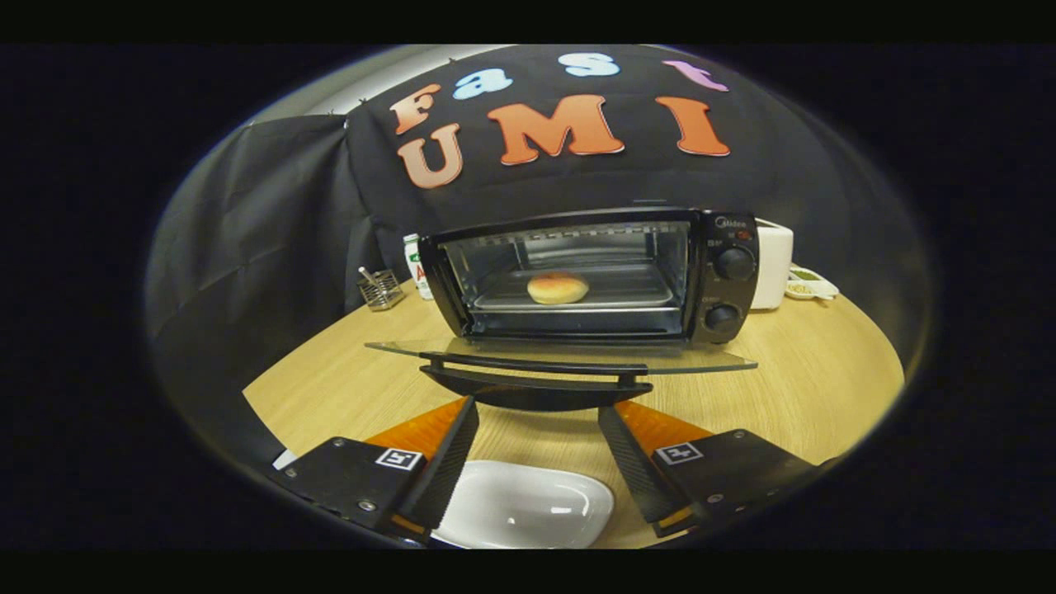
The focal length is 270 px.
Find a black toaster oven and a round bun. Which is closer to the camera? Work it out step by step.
Black toaster oven: at (687, 289), depth ≈ 23.9 cm
Round bun: at (555, 287), depth ≈ 31.1 cm
Comparison: 23.9 < 31.1
Answer: black toaster oven
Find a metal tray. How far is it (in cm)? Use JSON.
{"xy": [629, 285], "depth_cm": 32.9}
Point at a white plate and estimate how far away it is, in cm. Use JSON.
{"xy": [522, 506], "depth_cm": 15.2}
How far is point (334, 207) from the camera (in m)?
0.801
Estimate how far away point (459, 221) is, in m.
0.909
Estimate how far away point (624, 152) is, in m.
0.618
